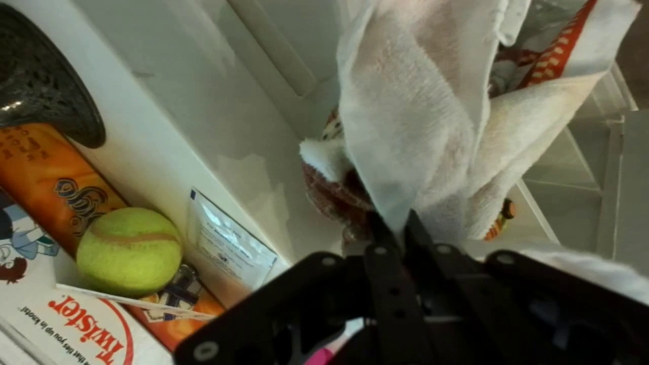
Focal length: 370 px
camera range gap the tennis ball at (x=129, y=251) over the whitish cloth towel at (x=421, y=116) - 3.7 in.
the point at (x=100, y=55) camera range - 7.2 in.
nearer to lens (the point at (x=431, y=337) / the small foil packet at (x=228, y=243)) - The point at (x=431, y=337).
depth reading for the point at (x=623, y=63) - 35.2 in.
